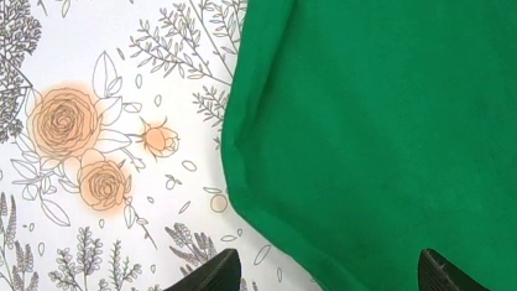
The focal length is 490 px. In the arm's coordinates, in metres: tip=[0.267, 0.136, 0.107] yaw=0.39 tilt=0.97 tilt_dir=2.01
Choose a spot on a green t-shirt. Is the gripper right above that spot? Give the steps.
Green t-shirt: pixel (484, 81)
Going straight down, the gripper lands at: (344, 254)
Error right in the image ≈ 0.070 m
Error up in the image ≈ 0.085 m
Image right, in the arm's axes = (cos(yaw), sin(yaw)) = (cos(0.39), sin(0.39)) = (0.925, 0.380)
Image up, in the arm's axes = (-sin(yaw), cos(yaw)) = (-0.380, 0.925)
Move = error right × image right + error up × image up = 0.070 × (0.925, 0.380) + 0.085 × (-0.380, 0.925) = (0.032, 0.105) m
Target = tip + move = (0.267, 0.136) + (0.032, 0.105) = (0.299, 0.241) m
Length of the move = √(0.032² + 0.105²) = 0.110 m
Lined up (within 0.02 m)? 0.110 ≥ 0.02, so no
